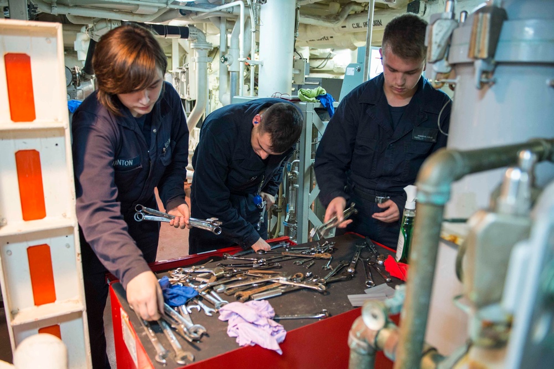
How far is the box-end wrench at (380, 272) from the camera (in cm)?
135.5
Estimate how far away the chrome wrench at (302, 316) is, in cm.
106.3
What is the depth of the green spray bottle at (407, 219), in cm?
138.5
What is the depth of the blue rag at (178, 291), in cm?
113.7
